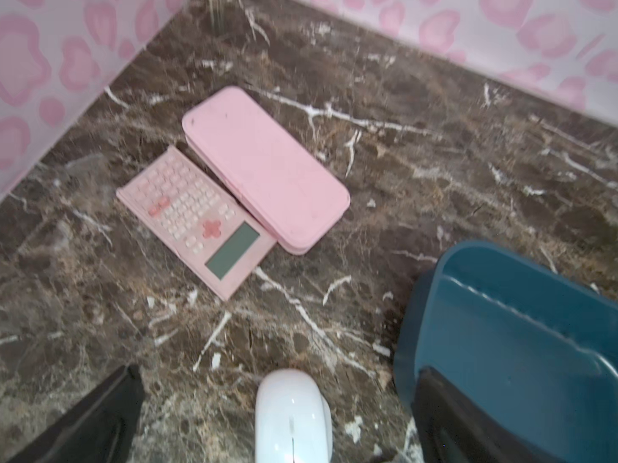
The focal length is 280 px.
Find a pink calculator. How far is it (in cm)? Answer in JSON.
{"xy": [194, 221], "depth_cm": 29.4}
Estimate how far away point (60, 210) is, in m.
0.304
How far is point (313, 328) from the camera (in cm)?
28.0
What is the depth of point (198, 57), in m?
0.407
